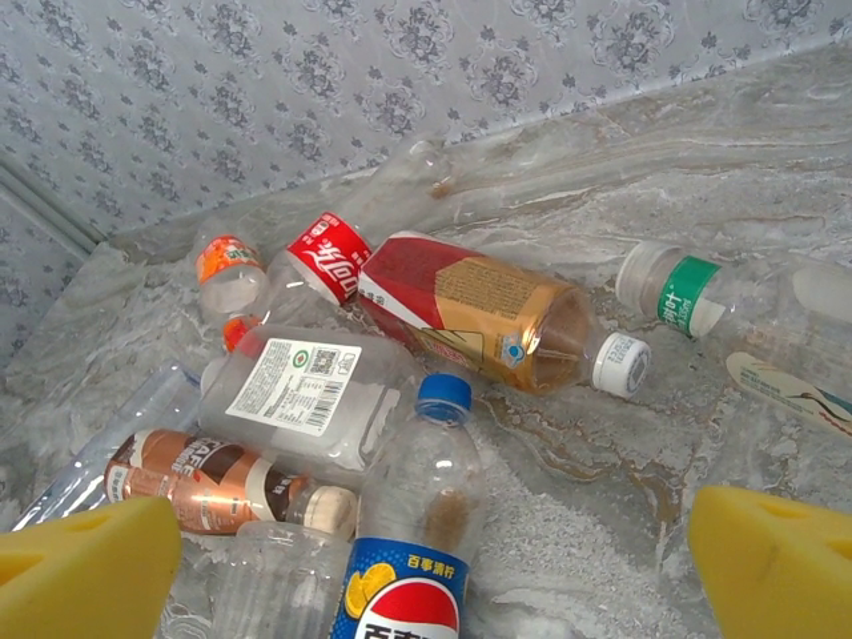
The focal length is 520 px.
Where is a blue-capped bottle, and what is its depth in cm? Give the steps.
Pixel: (421, 511)
Opposite edges: (361, 500), (482, 526)
Span in the image = sqrt((482 - 361)**2 + (526 - 500)**2) = 124 px
Real span ~ 6.8 cm
Distance = focal length * real span / span in the image = 520 * 6.8 / 124 = 28.5 cm
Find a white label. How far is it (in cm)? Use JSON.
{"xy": [294, 386], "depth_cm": 32.7}
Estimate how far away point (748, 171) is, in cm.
34.9
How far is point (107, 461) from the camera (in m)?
0.365
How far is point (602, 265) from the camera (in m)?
0.351
